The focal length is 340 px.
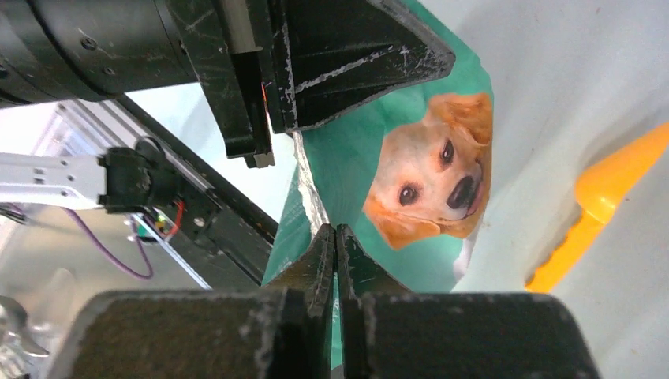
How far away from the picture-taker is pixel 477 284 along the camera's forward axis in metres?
0.433

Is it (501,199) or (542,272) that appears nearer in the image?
(542,272)

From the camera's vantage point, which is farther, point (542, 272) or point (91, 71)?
point (542, 272)

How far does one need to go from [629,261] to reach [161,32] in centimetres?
50.5

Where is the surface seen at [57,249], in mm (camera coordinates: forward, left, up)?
(631, 526, -110)

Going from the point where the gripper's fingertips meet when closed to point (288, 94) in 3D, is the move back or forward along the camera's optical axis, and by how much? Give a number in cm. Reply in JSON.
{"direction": "back", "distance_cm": 2.9}

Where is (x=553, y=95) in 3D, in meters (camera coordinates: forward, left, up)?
(0.421, -0.270, 0.119)

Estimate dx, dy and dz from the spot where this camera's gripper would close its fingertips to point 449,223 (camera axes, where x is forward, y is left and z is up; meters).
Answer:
(0.069, -0.073, -0.003)

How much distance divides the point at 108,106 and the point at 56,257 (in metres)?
0.301

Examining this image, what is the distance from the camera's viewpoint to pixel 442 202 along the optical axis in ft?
0.674

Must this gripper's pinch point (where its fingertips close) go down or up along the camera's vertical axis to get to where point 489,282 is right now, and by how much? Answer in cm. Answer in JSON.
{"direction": "down", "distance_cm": 9.9}

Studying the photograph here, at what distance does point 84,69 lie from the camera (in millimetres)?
98

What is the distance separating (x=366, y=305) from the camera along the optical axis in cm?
3.7

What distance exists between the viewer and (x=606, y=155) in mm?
401

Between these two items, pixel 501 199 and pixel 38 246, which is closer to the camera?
pixel 501 199

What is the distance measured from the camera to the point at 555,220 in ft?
1.353

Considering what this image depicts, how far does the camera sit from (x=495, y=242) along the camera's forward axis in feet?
1.409

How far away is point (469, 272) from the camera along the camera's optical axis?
17.17 inches

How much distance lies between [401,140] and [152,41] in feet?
0.426

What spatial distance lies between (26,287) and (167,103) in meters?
0.458

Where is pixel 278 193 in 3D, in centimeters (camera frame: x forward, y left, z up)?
(51.7, 8.9, -0.3)

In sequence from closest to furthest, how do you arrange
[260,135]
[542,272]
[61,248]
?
[260,135], [542,272], [61,248]

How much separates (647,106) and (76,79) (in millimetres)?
533

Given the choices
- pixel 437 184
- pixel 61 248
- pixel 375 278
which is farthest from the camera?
pixel 61 248

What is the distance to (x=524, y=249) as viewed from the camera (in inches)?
16.53

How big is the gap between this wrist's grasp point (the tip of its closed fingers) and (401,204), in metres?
0.069

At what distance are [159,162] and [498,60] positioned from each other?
1.708 feet
